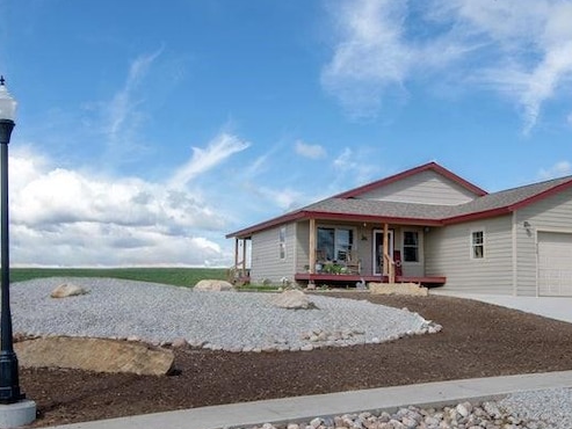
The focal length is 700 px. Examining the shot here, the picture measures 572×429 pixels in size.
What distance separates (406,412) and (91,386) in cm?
368

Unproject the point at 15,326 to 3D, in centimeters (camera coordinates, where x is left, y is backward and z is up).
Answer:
(458, -1196, -190)

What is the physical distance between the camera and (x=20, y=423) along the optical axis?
687cm

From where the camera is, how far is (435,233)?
25.8m

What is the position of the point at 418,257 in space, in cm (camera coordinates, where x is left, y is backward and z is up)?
(-505, -2635, -166)

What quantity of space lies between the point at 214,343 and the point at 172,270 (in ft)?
144

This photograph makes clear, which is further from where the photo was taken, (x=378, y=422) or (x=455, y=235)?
(x=455, y=235)

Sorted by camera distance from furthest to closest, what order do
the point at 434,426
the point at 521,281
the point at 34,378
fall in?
the point at 521,281
the point at 34,378
the point at 434,426

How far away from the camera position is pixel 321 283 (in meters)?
24.6

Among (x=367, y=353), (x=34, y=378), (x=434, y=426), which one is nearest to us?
(x=434, y=426)

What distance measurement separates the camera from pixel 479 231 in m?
23.1

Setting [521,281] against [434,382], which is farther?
[521,281]

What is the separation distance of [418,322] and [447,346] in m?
1.77

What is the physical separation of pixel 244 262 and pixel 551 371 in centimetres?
2364

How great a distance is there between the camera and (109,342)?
30.5ft

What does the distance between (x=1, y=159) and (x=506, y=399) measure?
6.32 meters

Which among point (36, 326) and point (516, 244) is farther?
point (516, 244)

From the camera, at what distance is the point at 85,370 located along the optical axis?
8979 millimetres

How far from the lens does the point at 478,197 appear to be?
2851 centimetres

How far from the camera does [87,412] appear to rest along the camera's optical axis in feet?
24.0

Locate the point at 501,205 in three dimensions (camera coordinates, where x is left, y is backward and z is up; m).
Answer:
(-6.90, -22.00, 0.28)

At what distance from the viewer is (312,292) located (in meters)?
19.9

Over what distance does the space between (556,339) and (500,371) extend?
3.33 m
